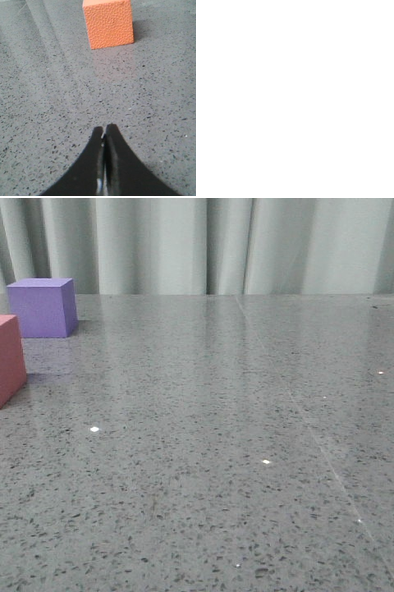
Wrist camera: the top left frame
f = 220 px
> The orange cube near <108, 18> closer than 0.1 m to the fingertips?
No.
